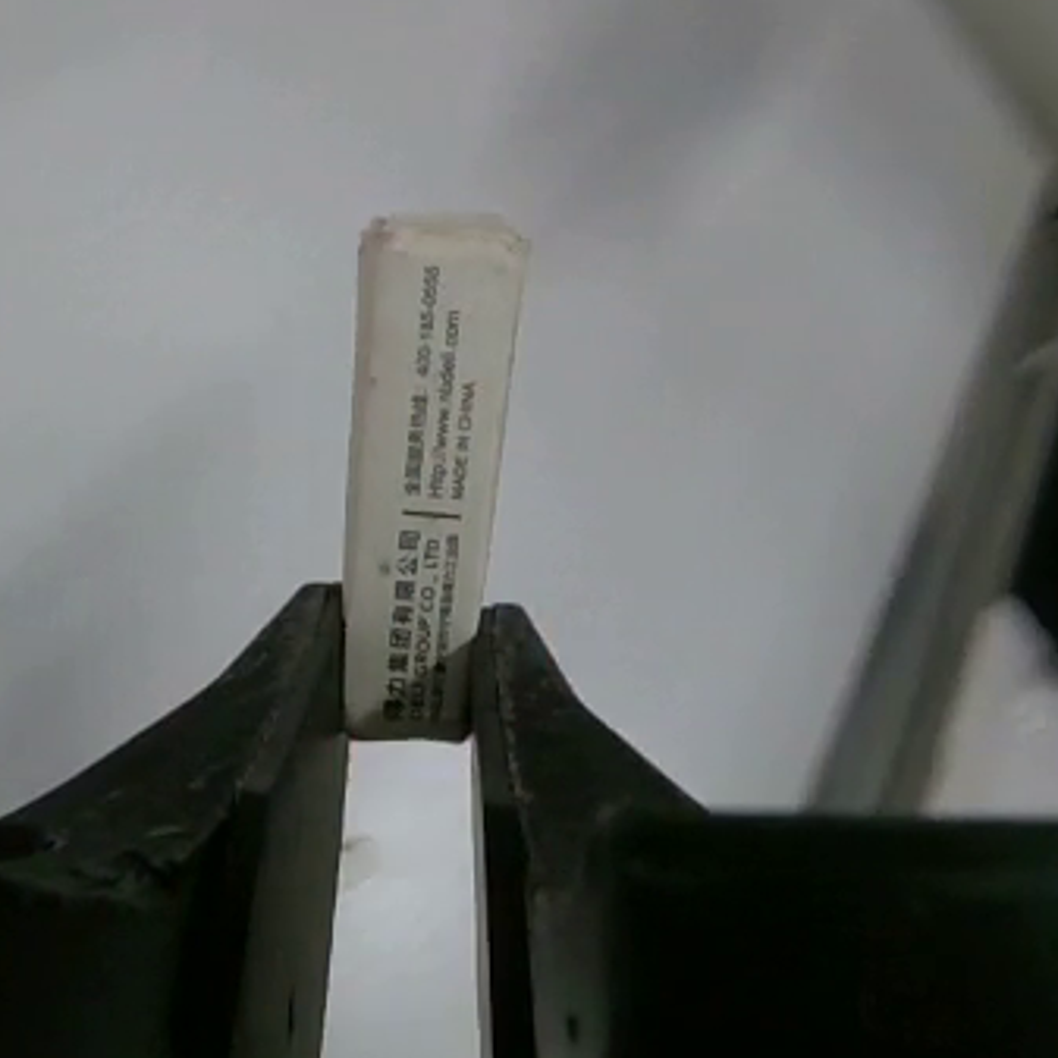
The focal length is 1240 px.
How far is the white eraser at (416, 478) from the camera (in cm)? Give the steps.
Physical size ≈ 1.5 cm
Edge pixels: (350, 475), (498, 482)
Size in pixels = √((498 − 350)² + (482 − 475)²) = 148 px
Distance = focal length × physical size / size in pixels = 1240 × 1.5 / 148 = 12.6 cm
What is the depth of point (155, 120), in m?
0.383
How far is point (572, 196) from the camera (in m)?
0.492
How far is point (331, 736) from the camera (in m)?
0.098
